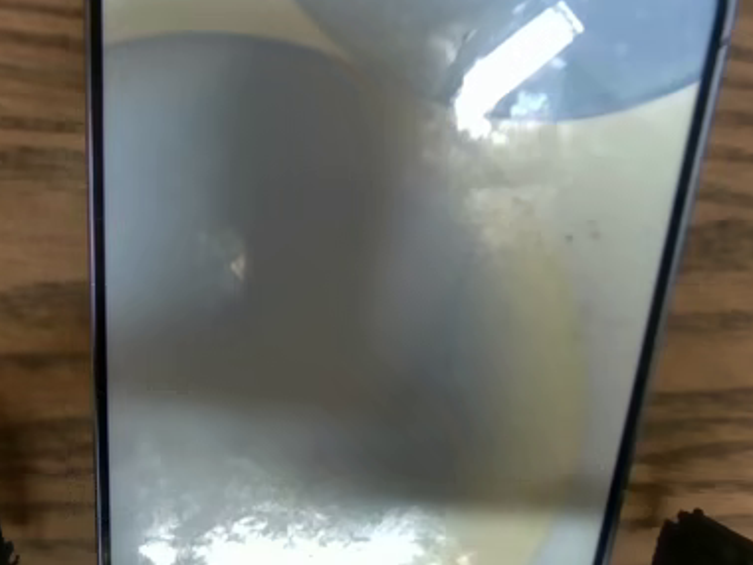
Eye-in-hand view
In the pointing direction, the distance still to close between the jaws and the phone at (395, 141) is 0.7 in.
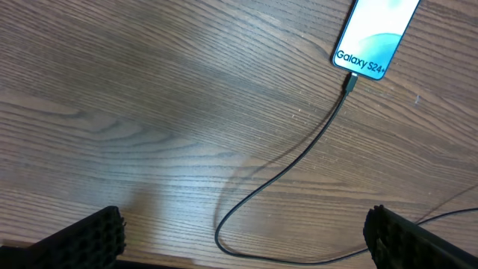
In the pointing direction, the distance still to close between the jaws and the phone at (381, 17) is 9.2 in.
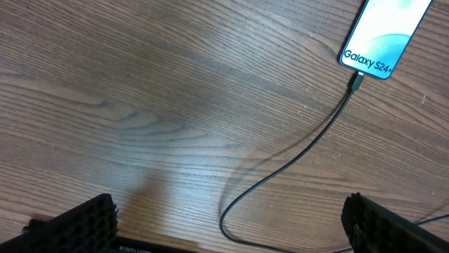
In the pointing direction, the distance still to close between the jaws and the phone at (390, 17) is 8.7 in.
